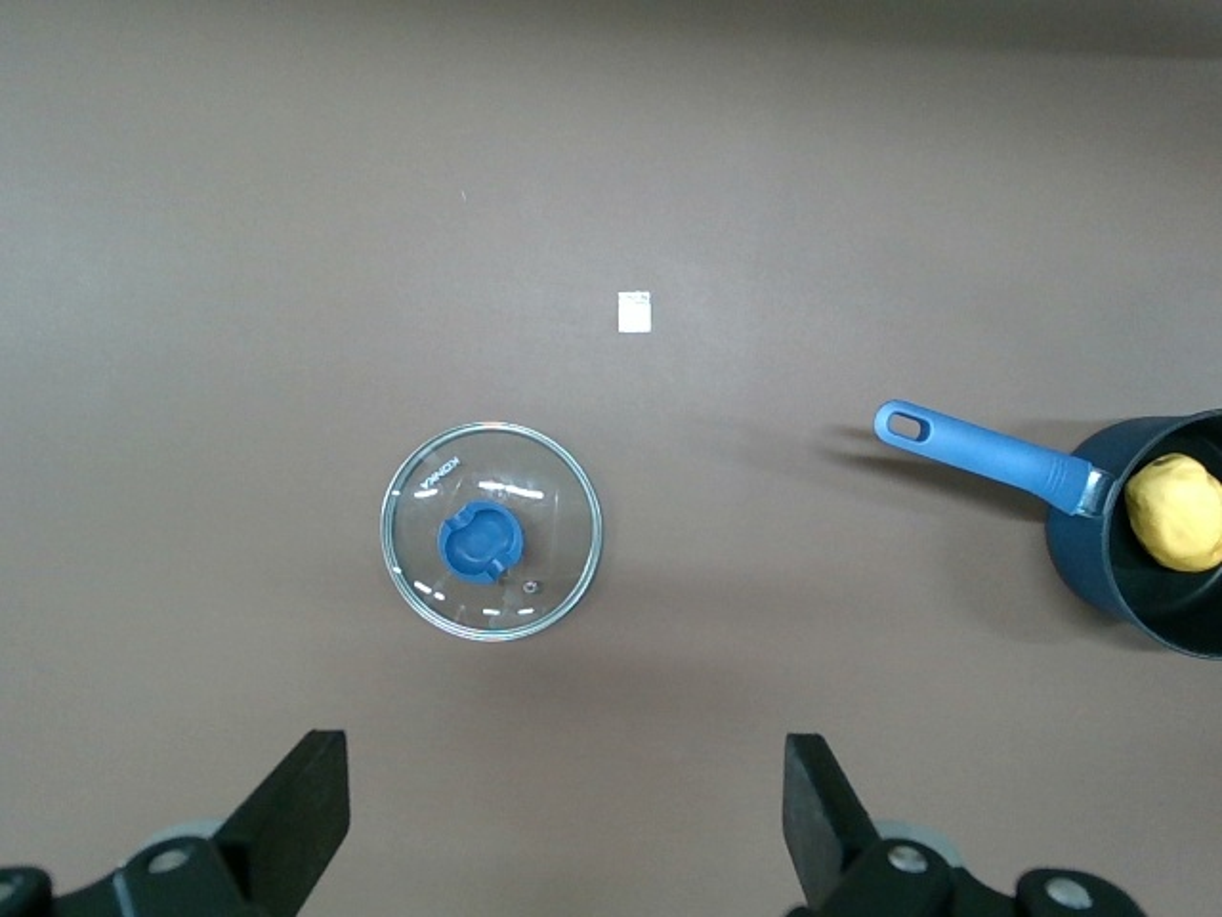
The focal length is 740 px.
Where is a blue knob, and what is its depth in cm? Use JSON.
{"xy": [482, 539], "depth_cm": 53.7}
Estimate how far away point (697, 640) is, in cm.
58.5
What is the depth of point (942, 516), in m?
0.58
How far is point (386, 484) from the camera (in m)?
0.58
